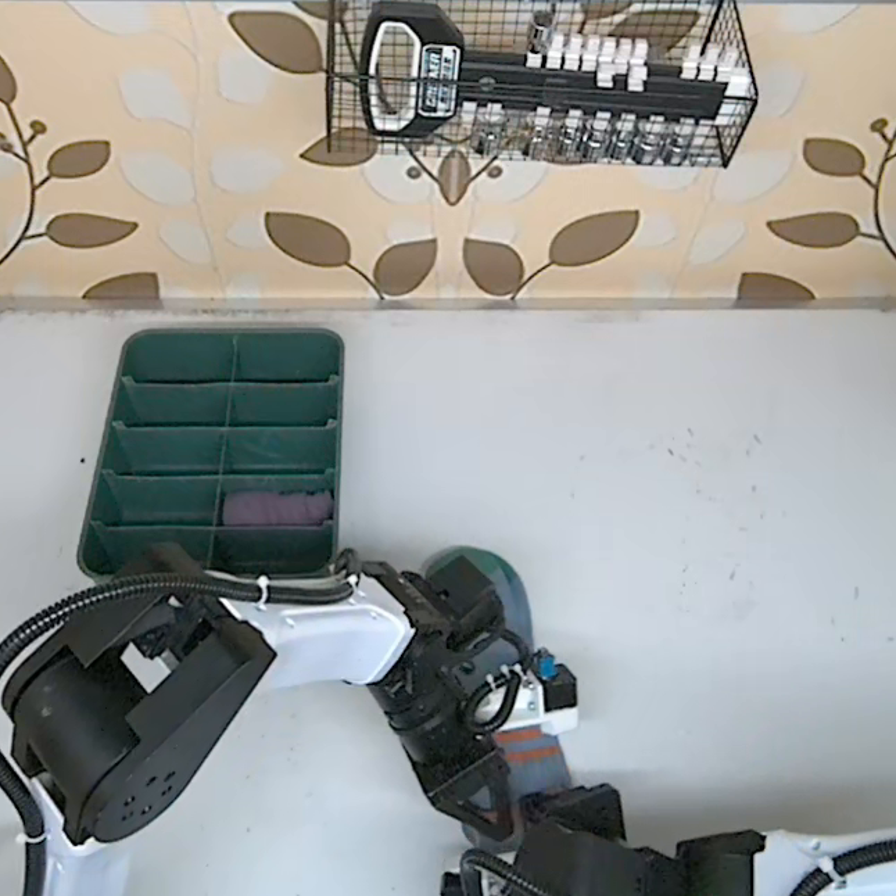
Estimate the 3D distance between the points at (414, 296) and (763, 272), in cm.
42.4
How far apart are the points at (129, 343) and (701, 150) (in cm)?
59.8
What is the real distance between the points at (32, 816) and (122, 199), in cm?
75.8
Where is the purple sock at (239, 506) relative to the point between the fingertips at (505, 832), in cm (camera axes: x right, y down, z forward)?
-23.9, -25.1, 14.8
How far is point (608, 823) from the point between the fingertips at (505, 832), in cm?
11.0
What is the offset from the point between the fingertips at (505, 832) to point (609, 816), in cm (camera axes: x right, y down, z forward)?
6.8, -4.4, -7.6
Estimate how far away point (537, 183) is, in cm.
113.5
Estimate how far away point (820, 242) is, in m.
1.186
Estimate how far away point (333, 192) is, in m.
1.136
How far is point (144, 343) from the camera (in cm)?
107.8
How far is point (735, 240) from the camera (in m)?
1.190
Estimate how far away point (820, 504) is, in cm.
106.2
